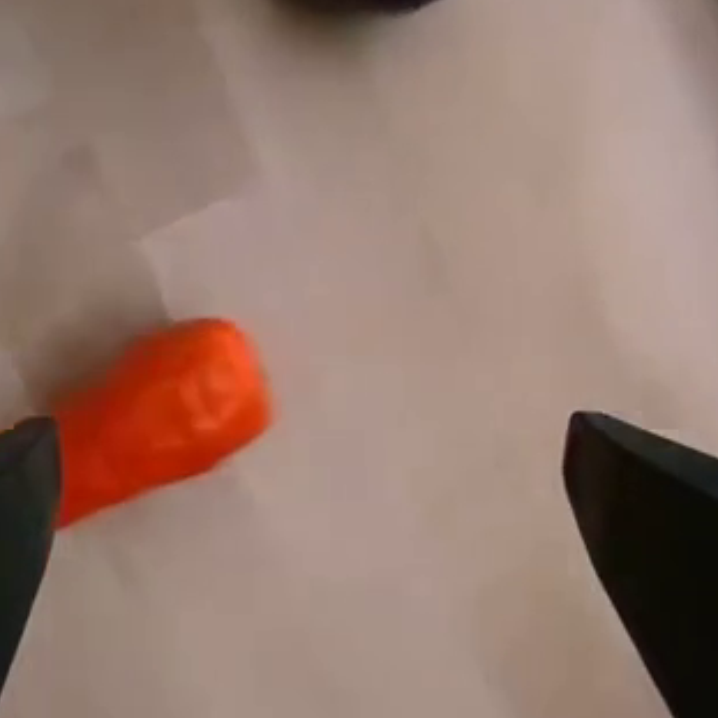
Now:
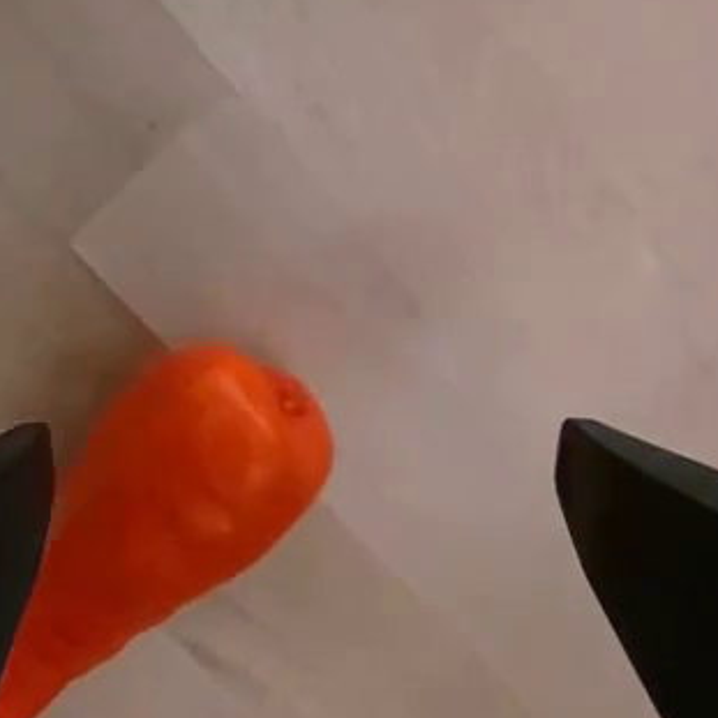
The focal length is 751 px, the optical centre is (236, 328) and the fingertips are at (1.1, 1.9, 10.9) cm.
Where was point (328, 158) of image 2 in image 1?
[308, 236]
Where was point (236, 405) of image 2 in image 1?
[231, 353]
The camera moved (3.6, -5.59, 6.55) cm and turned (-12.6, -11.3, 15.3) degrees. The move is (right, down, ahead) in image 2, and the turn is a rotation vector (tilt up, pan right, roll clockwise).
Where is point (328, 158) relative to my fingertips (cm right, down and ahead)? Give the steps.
Same point in image 1: (308, 236)
Lens distortion: small
Without the rotation = (308, 236) rotated by (12.6, 11.3, -15.3) degrees = (416, 17)
Disparity in y = 17 - 158 = -141 px
Pixels from centre = 17 - 328 = -311 px
Depth = (focal length * move down - pixels from centre * move ahead) / disparity = (751 * (-5.59) - (-311) * 6.55) / (-141) = (-4198.09 - (-2037.05)) / (-141) = -2161.04 / (-141) = 15.3 cm
Right of the camera = (x - centre x) * depth / focal length = (328 - 236) * 15.3 / 751 = 1.9 cm
Down from the camera = (y - centre y) * depth / focal length = (158 - 328) * 15.3 / 751 = -3.5 cm
Offset = (right, down, depth) - fingertips = (1.9, -3.5, 15.3) - (1.1, 1.9, 10.9) = (0.8, -5.4, 4.4) cm
If I closed now, would that point be between the fingertips? no
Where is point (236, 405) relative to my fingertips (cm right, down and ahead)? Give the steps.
Same point in image 1: (231, 353)
Lens distortion: small
Without the rotation = (231, 353) rotated by (12.6, 11.3, -15.3) degrees = (365, 167)
Disparity in y = 167 - 405 = -238 px
Pixels from centre = 167 - 328 = -161 px
Depth = (focal length * move down - pixels from centre * move ahead) / disparity = (751 * (-5.59) - (-161) * 6.55) / (-238) = (-4198.09 - (-1054.55)) / (-238) = -3143.54 / (-238) = 13.2 cm
Right of the camera = (x - centre x) * depth / focal length = (236 - 236) * 13.2 / 751 = 0.0 cm
Down from the camera = (y - centre y) * depth / focal length = (405 - 328) * 13.2 / 751 = 1.4 cm
Offset = (right, down, depth) - fingertips = (0.0, 1.4, 13.2) - (1.1, 1.9, 10.9) = (-1.1, -0.5, 2.3) cm
If I closed now, would that point be between the fingertips? no
